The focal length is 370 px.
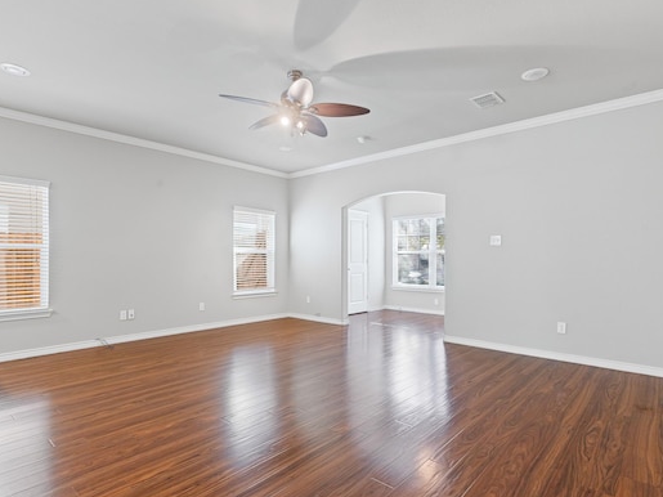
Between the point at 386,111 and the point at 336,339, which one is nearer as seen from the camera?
the point at 386,111

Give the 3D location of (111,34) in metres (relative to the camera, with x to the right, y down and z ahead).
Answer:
(-1.68, -1.63, 2.85)

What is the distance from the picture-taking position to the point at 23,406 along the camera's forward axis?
117 inches

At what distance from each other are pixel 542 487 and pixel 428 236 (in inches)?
260

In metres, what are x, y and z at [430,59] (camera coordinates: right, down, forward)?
(0.85, -1.62, 3.29)

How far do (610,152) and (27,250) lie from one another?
268 inches

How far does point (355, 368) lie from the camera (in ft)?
13.5

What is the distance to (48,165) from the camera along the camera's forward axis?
15.1 feet

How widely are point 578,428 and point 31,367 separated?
5.25 metres

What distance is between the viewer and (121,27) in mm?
2774

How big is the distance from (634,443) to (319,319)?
16.8 ft

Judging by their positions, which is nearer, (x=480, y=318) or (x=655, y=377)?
(x=655, y=377)

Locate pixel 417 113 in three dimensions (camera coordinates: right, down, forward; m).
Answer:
(1.01, -1.58, 4.51)

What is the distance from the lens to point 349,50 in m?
3.10

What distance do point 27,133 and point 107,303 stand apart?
2.31 m

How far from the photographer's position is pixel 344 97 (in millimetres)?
3993

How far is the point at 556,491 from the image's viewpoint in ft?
6.49

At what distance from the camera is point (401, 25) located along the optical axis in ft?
9.12

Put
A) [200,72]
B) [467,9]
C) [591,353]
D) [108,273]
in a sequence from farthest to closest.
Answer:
[108,273] > [591,353] > [200,72] > [467,9]

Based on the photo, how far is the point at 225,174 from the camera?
659cm

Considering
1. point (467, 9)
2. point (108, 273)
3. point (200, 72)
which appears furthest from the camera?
point (108, 273)

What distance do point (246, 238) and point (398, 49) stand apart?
4.63 meters

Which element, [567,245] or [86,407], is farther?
[567,245]
